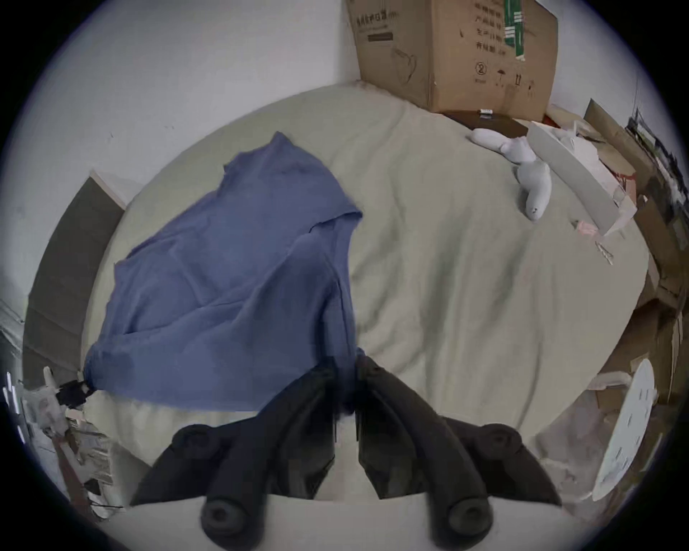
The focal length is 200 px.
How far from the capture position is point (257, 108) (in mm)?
666

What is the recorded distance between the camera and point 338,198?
25.8 centimetres

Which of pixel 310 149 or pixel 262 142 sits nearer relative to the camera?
pixel 310 149

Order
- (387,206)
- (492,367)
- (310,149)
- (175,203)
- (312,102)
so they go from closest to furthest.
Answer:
(492,367) < (387,206) < (310,149) < (175,203) < (312,102)

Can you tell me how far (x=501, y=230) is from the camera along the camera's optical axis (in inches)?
7.73

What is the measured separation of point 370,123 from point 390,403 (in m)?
0.482

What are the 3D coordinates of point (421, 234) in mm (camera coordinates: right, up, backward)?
(86, 46, -213)

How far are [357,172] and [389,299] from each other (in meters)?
0.202

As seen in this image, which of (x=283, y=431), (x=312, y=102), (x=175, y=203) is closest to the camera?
(x=283, y=431)

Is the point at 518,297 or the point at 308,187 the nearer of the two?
the point at 518,297

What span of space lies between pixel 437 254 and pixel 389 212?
7.8cm

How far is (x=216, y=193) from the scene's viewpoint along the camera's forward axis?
33.7 cm

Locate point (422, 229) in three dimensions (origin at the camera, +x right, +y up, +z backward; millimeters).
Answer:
(88, 53, -216)

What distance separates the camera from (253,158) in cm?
36.5

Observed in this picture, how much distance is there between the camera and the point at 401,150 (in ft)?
0.960

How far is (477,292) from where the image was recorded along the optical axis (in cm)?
17.3

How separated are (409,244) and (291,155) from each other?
0.937ft

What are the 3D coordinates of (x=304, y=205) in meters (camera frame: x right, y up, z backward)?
(-0.055, 0.098, -0.266)

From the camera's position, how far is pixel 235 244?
0.261m

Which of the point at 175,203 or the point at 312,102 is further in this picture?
the point at 312,102

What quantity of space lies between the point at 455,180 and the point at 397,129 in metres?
0.188

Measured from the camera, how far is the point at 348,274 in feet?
0.681

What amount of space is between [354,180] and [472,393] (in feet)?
0.958
